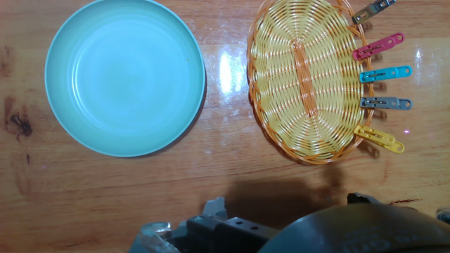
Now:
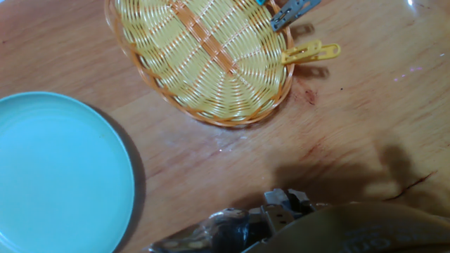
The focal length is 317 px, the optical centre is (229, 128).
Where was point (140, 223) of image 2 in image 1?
[184, 139]
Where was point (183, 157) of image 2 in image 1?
[239, 104]
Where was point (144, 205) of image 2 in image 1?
[193, 127]
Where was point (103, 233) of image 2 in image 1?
[153, 133]
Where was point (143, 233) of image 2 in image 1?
[183, 147]
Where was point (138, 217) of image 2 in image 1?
[184, 134]
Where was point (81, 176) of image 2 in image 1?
[155, 82]
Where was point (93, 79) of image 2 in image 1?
[197, 13]
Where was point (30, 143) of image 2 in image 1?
[127, 40]
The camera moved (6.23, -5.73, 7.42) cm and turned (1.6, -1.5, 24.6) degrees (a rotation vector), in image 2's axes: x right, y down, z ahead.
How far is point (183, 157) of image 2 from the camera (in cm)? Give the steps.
In image 1: (239, 104)
Lens distortion: small
With the camera's turn undone = (239, 104) rotated by (-1.6, 1.5, -24.6) degrees = (238, 109)
Shift in x = 238 - 183 = 55 px
Pixels from centre = 238 - 229 = 9 px
Depth = (focal length * move right - pixels from centre * move ahead) / shift = (317 * 6.23 - 9 * 7.42) / 55 = (1974.91 - 66.78) / 55 = 1908.13 / 55 = 34.7 cm
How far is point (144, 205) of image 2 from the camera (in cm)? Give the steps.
In image 1: (193, 127)
Lens distortion: small
With the camera's turn undone = (193, 127) rotated by (-1.6, 1.5, -24.6) degrees = (206, 149)
Shift in x = 206 - 144 = 62 px
Pixels from centre = 206 - 229 = -23 px
Depth = (focal length * move right - pixels from centre * move ahead) / shift = (317 * 6.23 - (-23) * 7.42) / 62 = (1974.91 - (-170.66)) / 62 = 2145.57 / 62 = 34.6 cm
